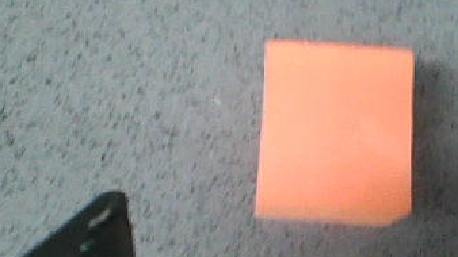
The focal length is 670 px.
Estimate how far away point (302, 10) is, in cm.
33.5
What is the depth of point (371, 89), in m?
0.260
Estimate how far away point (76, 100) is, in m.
0.307
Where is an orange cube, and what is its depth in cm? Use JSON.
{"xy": [335, 164], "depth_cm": 24.8}
